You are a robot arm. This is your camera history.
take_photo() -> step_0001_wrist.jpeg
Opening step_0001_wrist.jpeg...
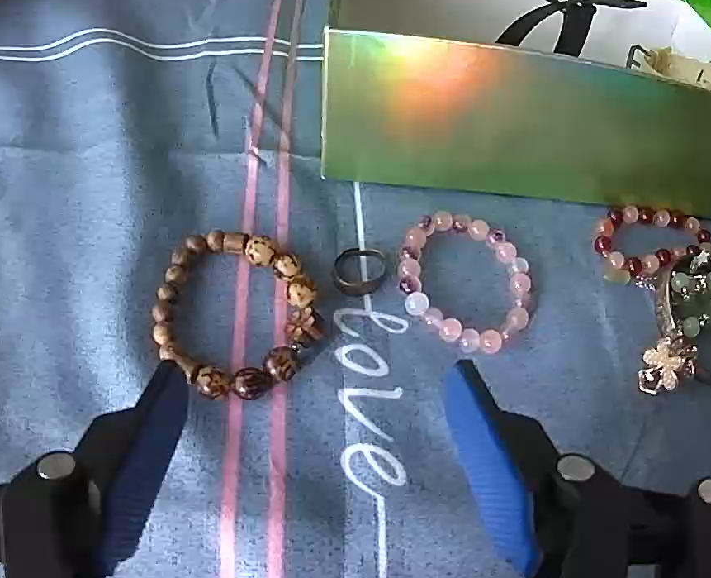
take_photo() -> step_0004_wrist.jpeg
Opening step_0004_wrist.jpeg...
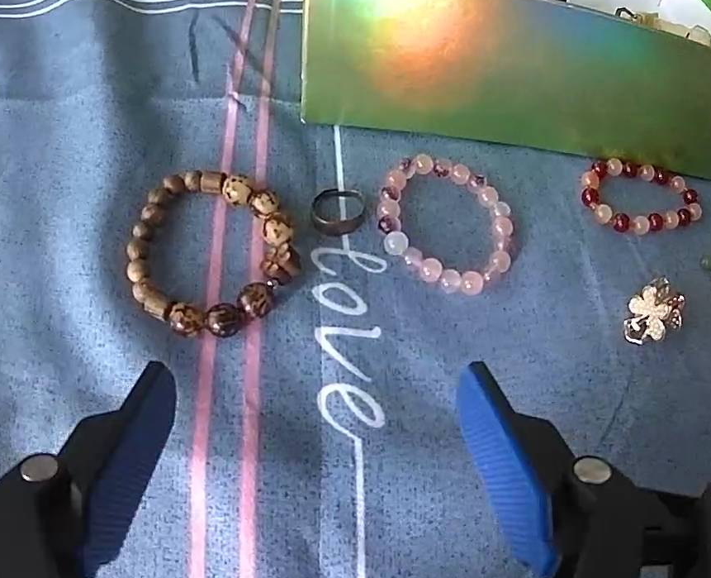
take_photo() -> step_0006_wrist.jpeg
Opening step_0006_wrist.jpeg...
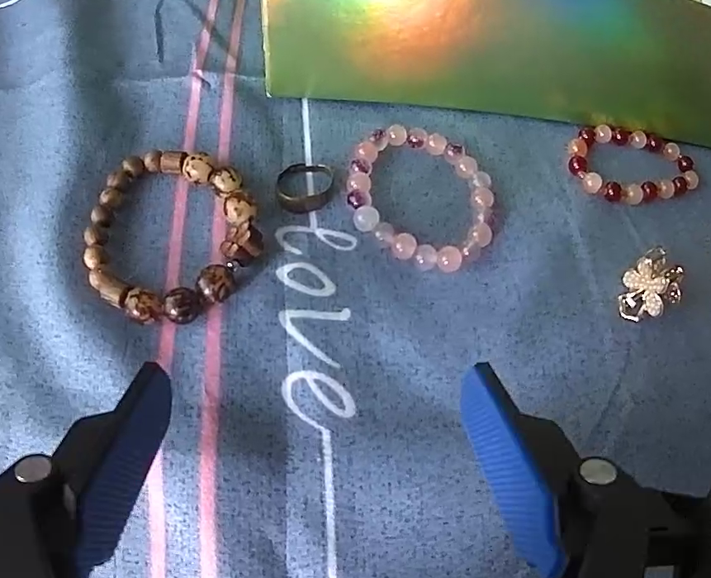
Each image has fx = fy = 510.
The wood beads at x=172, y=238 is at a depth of 15.8 cm.
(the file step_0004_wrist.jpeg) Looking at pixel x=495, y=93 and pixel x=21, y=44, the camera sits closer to pixel x=495, y=93.
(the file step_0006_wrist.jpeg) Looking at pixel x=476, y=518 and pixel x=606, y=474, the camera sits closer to pixel x=606, y=474.
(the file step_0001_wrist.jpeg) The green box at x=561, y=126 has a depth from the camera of 17.7 cm.
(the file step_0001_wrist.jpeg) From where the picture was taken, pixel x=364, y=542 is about 13.9 cm away.
